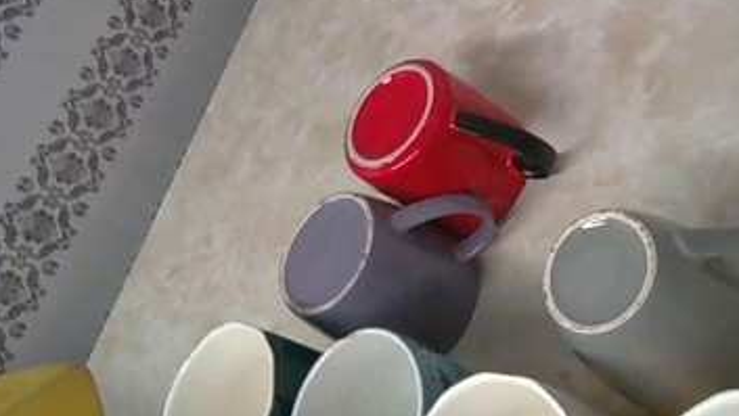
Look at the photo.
**If you listed the objects in the order a Hebrew reader scans a line, which comes first, the purple mug at pixel 369,262 or the grey mug at pixel 662,304?**
the grey mug

**Trimming the image upward from its lower edge, which of the light blue mug at pixel 373,387 or the grey mug at pixel 662,304 is the first to be trimmed off?**
the light blue mug

**Dragging both straight at the camera, does the red mug at pixel 423,139 reach it before the grey mug at pixel 662,304?**
no

**Quick one, camera's view: which side of the light blue mug at pixel 373,387 is farther from the gripper, right or left?**
left

**Were the photo printed and hung upside down on a wall, which of the purple mug at pixel 369,262 or the light blue mug at pixel 373,387 would be seen nearer the ceiling?**
the light blue mug

